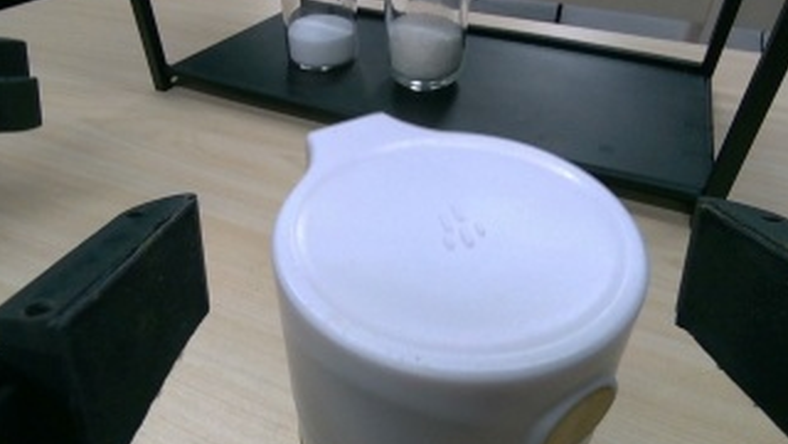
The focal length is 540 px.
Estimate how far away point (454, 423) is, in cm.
6.9
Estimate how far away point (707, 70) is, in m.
0.42
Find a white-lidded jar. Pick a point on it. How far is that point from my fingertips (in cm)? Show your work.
Where the fingertips would meet: pixel (433, 211), depth ≈ 11.2 cm
White-lidded jar: pixel (459, 250), depth ≈ 8.2 cm
Forward = object depth − fingertip depth = 8.2 − 11.2 = -3.0 cm
Right of the fingertips ≈ 0.2 cm
Down from the fingertips ≈ 0.4 cm
Straight-line distance = √(forward² + right² + down²) = √((-3.0)² + 0.2² + 0.4²) = 3.0 cm
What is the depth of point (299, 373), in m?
0.08
